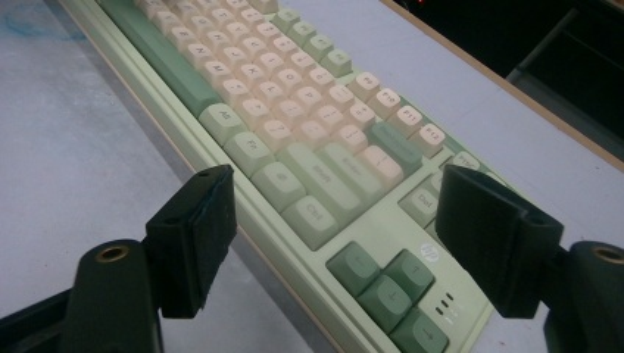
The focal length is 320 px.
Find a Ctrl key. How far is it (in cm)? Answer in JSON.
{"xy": [308, 216], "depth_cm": 14.4}
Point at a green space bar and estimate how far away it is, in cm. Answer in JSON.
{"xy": [183, 78], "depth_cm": 17.6}
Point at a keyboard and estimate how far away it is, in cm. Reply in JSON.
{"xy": [261, 99], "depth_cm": 18.9}
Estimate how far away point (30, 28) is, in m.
0.20
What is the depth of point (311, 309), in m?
0.14
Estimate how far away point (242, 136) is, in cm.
16.2
